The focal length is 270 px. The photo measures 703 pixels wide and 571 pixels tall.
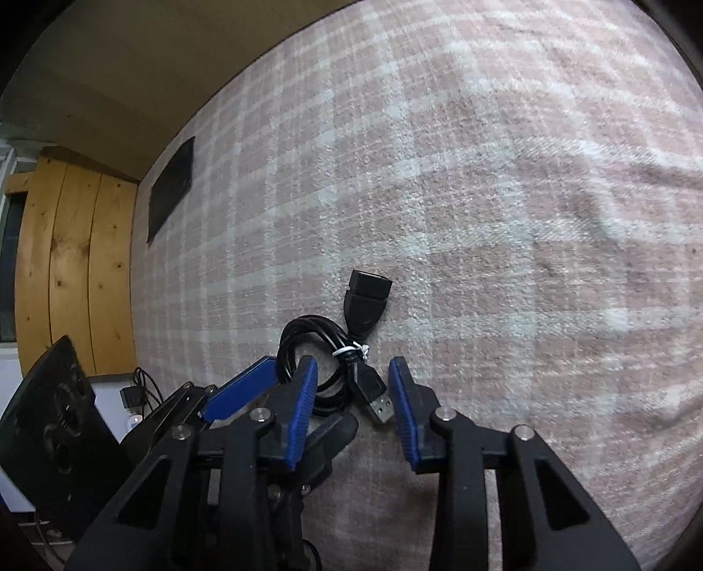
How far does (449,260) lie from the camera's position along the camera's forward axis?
116mm

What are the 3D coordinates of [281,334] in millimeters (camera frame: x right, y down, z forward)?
(-42, 26, 155)

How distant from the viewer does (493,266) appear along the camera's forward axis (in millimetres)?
106

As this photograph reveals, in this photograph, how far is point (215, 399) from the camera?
0.127 meters

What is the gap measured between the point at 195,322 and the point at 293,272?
0.135 meters

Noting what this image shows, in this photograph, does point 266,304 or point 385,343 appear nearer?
point 385,343

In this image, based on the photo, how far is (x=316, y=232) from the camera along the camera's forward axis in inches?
5.99

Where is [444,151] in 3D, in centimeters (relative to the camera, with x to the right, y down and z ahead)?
(4.5, -6.8, 11.5)

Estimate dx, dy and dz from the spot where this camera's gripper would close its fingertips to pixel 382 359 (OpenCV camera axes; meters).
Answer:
(0.014, -0.002, 0.002)

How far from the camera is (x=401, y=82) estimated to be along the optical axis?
0.408ft

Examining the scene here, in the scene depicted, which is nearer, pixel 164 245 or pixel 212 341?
pixel 212 341

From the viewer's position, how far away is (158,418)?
0.109 meters

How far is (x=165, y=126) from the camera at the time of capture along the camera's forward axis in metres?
0.263

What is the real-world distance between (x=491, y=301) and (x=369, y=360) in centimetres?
6.6

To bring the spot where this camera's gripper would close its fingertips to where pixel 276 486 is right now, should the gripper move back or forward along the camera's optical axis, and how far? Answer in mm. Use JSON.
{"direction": "back", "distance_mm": 54}

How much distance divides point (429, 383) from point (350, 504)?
108 mm

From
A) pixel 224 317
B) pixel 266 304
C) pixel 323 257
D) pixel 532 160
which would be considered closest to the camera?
pixel 532 160

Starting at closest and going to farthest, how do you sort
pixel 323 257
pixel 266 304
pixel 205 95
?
pixel 323 257 < pixel 266 304 < pixel 205 95

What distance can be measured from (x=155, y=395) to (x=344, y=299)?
0.379m

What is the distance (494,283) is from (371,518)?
0.164 meters

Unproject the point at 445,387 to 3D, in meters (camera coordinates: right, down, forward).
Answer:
(0.043, 0.045, 0.115)

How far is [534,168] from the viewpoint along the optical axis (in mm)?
94

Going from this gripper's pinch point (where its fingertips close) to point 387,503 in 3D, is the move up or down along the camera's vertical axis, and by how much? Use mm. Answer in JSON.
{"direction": "down", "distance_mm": 94}

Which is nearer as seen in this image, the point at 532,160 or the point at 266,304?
the point at 532,160

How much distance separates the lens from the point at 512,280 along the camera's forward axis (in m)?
0.101

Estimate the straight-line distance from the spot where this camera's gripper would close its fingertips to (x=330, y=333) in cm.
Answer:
2.1

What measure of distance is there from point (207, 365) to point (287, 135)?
20.3 cm
